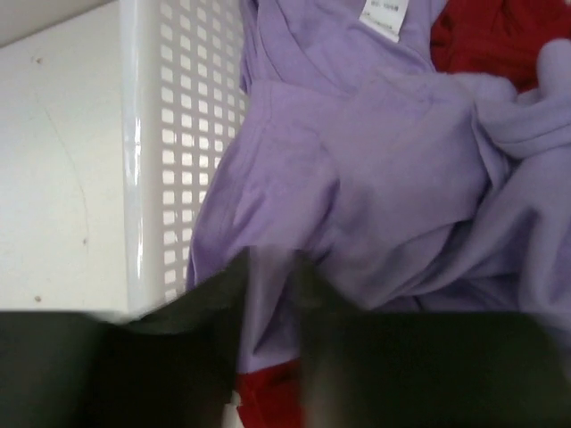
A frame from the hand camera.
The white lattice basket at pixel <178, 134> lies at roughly 183 mm from the camera.
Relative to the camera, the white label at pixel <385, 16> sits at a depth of 200 mm.
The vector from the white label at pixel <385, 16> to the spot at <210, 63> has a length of 106 mm.
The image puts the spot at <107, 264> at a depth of 296 mm.
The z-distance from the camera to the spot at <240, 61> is 229 mm.
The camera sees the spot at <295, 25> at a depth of 205 mm.
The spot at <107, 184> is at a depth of 290 mm.
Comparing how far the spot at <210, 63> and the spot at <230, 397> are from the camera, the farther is the spot at <210, 63>.
